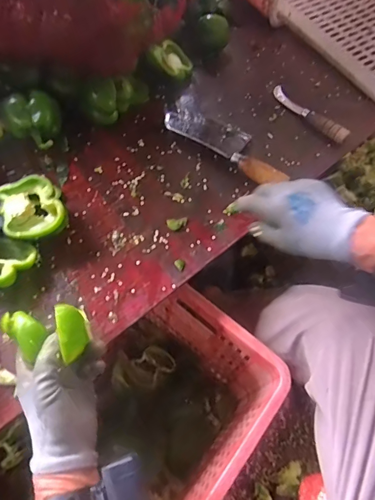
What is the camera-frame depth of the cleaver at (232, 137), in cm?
66.4
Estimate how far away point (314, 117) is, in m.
0.69
